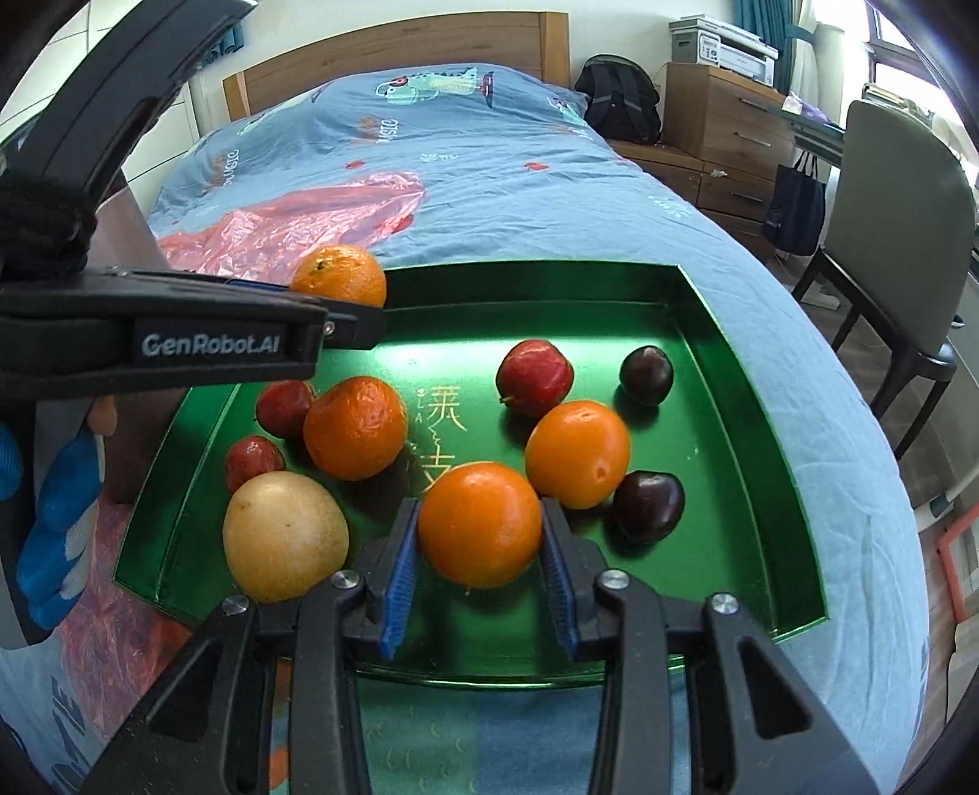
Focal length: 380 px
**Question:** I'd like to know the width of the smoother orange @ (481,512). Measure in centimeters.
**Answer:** 3.4 cm wide.

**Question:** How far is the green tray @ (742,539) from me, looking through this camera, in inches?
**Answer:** It's 4.9 in away.

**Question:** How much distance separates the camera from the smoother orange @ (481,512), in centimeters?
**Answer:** Approximately 9.3 cm.

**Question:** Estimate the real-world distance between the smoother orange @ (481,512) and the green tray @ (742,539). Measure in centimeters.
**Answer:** Best guess: 12.0 cm.

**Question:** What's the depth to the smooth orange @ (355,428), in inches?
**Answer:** 5.4 in from the camera.

